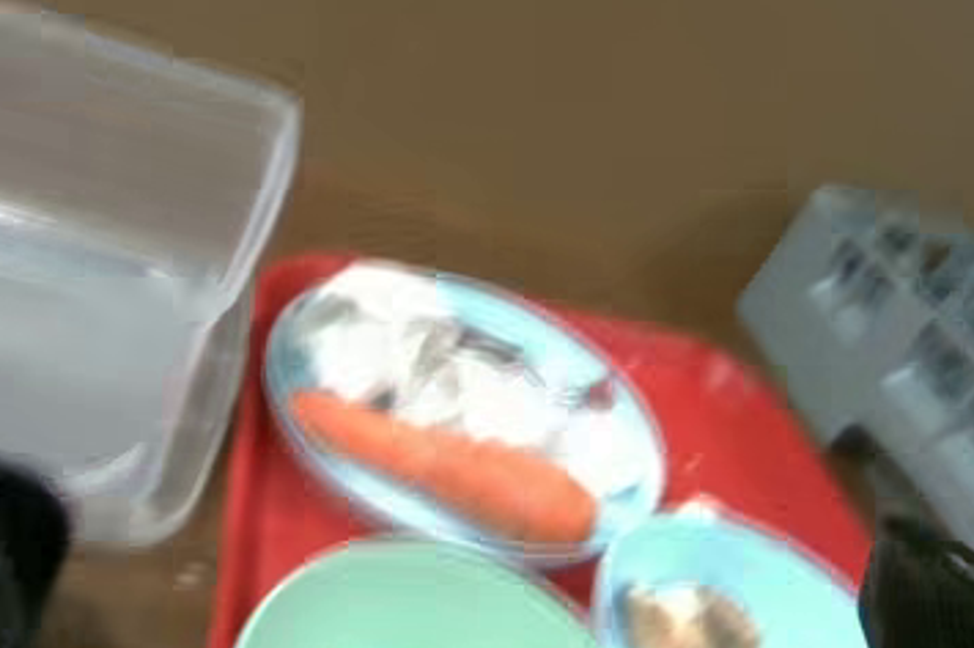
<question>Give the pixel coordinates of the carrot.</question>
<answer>x=437, y=457</answer>
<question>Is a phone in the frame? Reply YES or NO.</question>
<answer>NO</answer>
